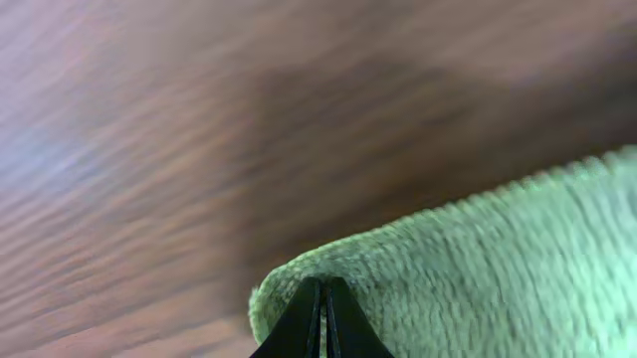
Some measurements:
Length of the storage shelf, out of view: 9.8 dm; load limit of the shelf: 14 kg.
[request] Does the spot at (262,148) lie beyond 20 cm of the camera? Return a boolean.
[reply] False
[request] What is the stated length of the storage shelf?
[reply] 9.8 dm
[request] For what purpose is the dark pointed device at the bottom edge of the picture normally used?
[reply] It is normally used for gripping and picking up objects.
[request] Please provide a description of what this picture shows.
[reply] A close-up view shows a fuzzy, pale green cloth lying on a blurred brown surface with a wood-like appearance, with the dark tips of a gripper at the bottom edge.
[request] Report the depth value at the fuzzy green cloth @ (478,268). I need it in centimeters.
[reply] 8.9
